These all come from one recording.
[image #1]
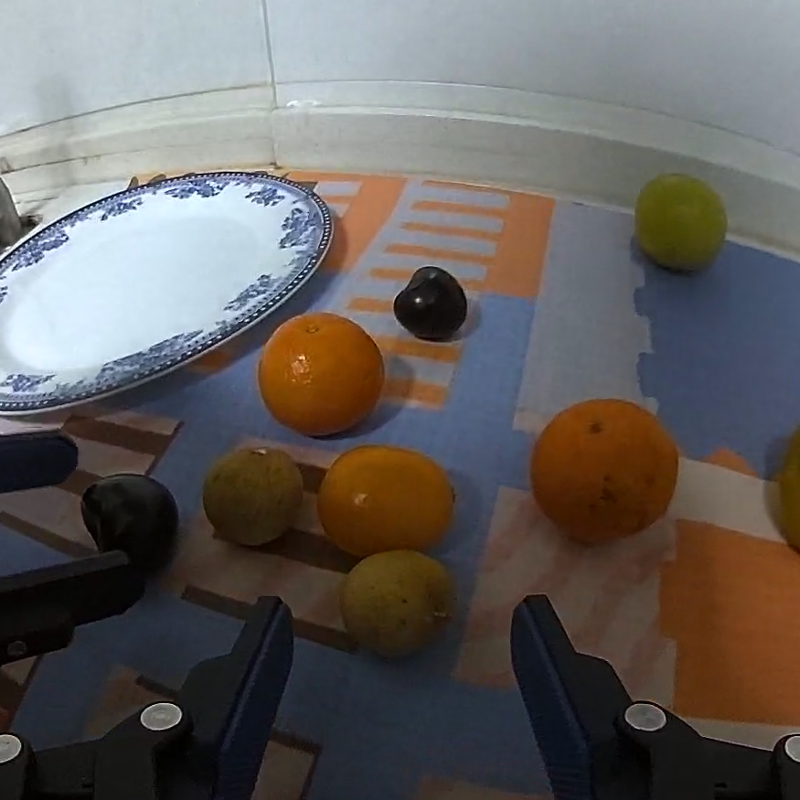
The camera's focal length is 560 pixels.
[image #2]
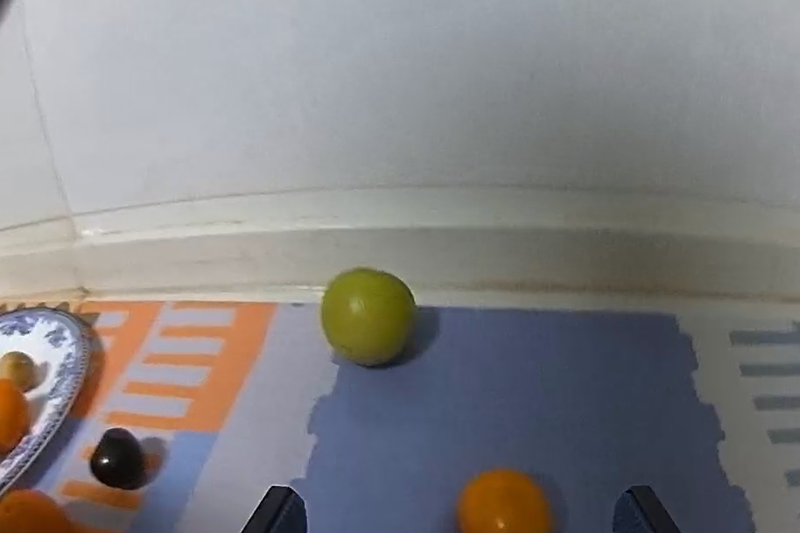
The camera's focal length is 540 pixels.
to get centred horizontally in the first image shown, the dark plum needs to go right.
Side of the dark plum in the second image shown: left.
